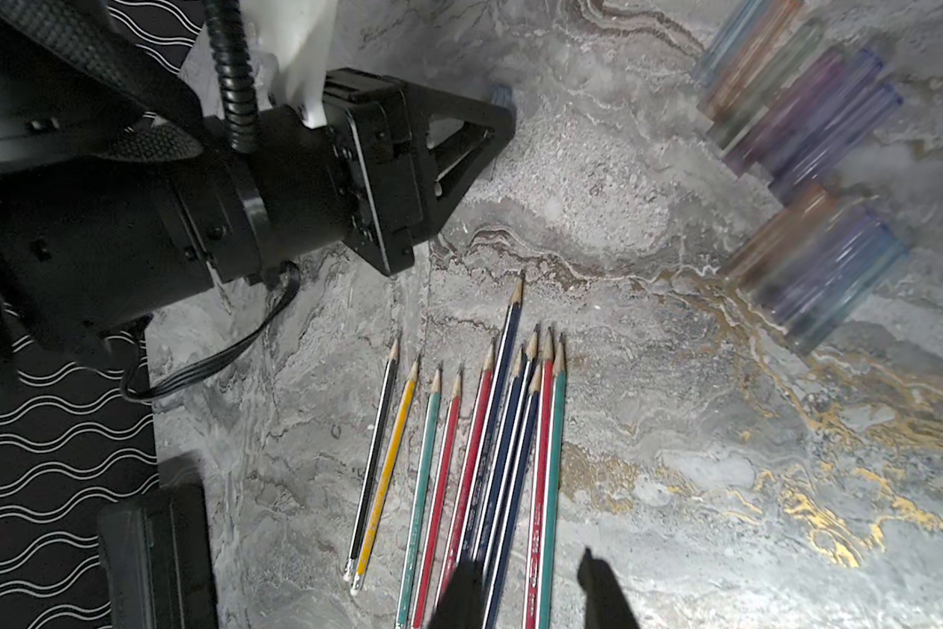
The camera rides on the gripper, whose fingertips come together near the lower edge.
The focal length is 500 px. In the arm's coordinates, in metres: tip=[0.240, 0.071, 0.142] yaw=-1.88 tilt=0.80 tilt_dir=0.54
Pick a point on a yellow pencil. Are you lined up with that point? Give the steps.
Yellow pencil: pixel (400, 424)
Spot straight below the gripper: (748, 452)
Gap right in the picture ≈ -0.222 m
Gap up in the picture ≈ -0.016 m (measured in the arm's xy plane; from this camera angle, the point appears above the landing spot)
Picture right, in the arm's axes = (cos(yaw), sin(yaw)) = (cos(-1.88), sin(-1.88)) = (-0.304, -0.953)
Picture up, in the arm's axes = (-sin(yaw), cos(yaw)) = (0.953, -0.304)
Move = gap right × picture right + gap up × picture up = -0.222 × (-0.304, -0.953) + (-0.016) × (0.953, -0.304) = (0.052, 0.216) m
Target = tip + move = (0.240, 0.071) + (0.052, 0.216) = (0.292, 0.287) m
Length of the move = √(0.052² + 0.216²) = 0.222 m
Lined up (within 0.02 m)? 0.222 ≥ 0.02, so no
